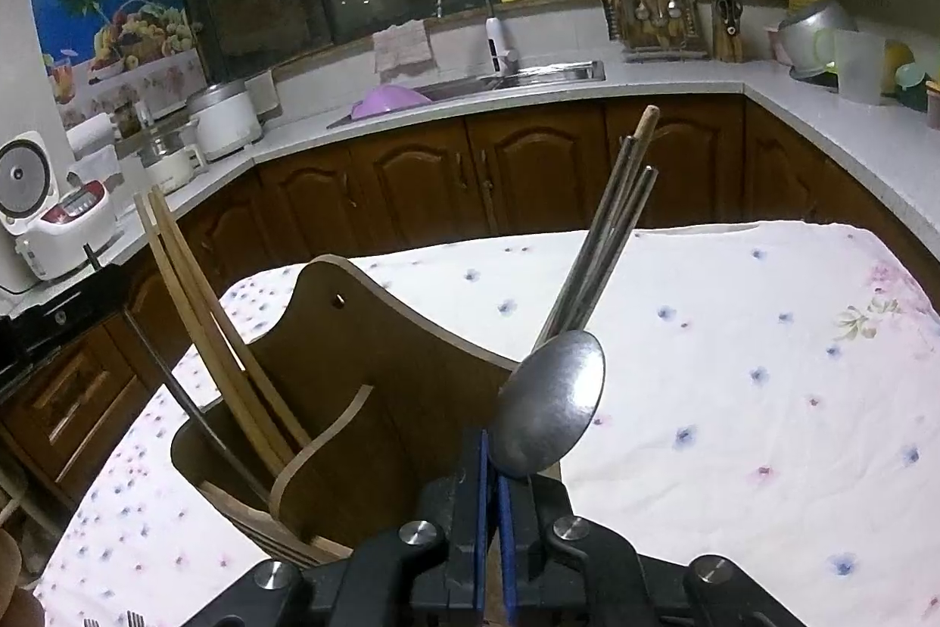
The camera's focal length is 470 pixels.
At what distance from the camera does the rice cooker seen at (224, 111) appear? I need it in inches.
53.9 in
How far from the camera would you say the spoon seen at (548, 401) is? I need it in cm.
9.8 cm
